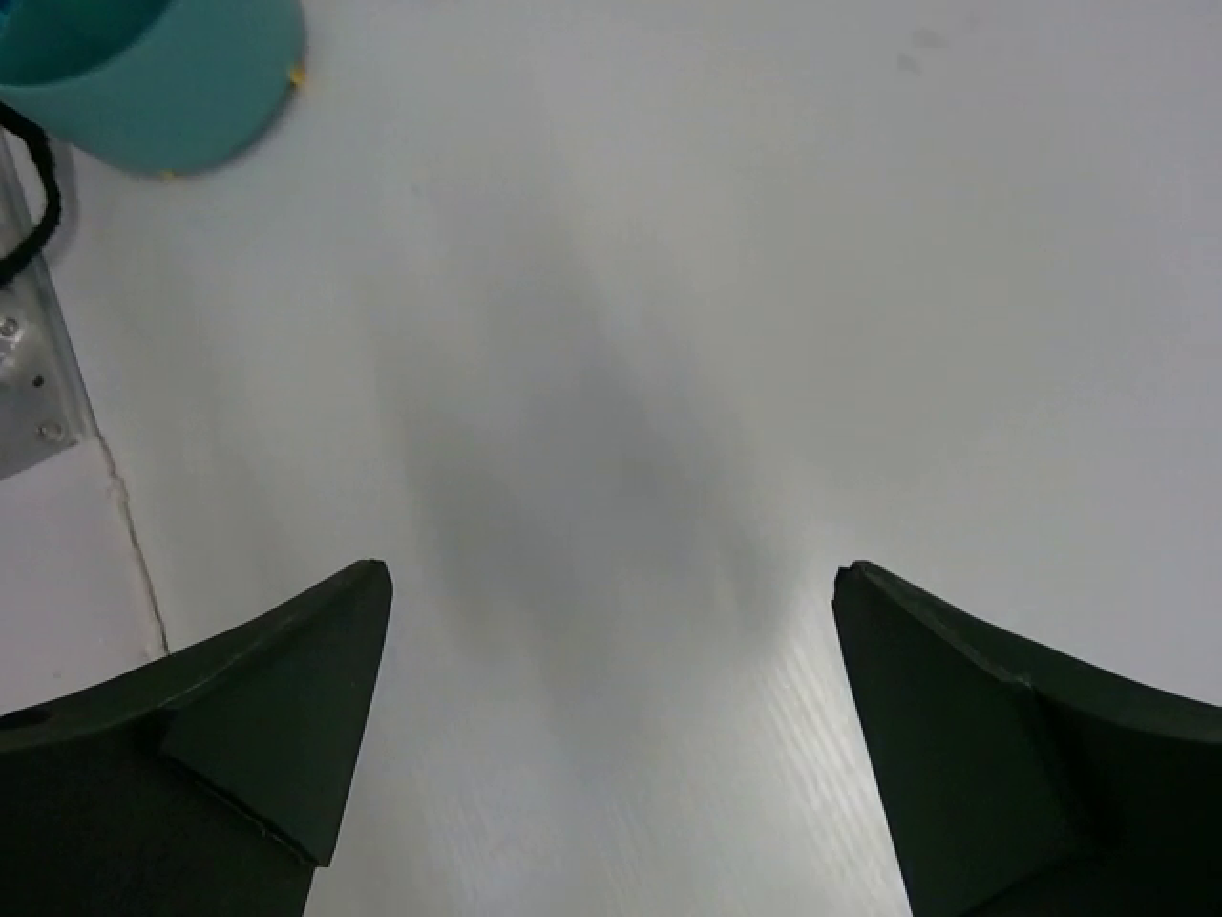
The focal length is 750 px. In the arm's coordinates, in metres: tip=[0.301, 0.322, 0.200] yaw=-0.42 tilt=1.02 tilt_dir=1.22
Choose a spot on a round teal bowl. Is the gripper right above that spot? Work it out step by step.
Round teal bowl: pixel (155, 85)
Spot straight below the gripper: (664, 583)
Offset right in the image ≈ -0.221 m
Offset up in the image ≈ 0.222 m
Image right, in the arm's axes = (cos(yaw), sin(yaw)) = (cos(-0.42), sin(-0.42)) = (0.913, -0.408)
Image up, in the arm's axes = (-sin(yaw), cos(yaw)) = (0.408, 0.913)
Move = offset right × image right + offset up × image up = -0.221 × (0.913, -0.408) + 0.222 × (0.408, 0.913) = (-0.111, 0.293) m
New position = tip + move = (0.301, 0.322) + (-0.111, 0.293) = (0.190, 0.615) m
Distance to move = √((-0.111)² + 0.293²) = 0.313 m
Lined up (within 0.02 m)? 0.313 ≥ 0.02, so no
